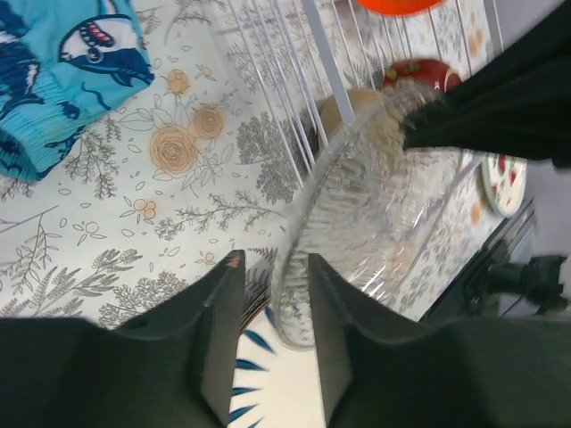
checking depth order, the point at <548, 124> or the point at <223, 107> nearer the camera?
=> The point at <548, 124>.
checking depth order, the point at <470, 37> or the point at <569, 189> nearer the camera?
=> The point at <470, 37>.
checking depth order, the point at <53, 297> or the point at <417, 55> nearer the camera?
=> The point at <53, 297>.
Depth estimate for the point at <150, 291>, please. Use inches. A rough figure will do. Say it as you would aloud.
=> Eleven inches.
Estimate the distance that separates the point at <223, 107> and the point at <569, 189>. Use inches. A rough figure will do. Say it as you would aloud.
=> Thirty-two inches.
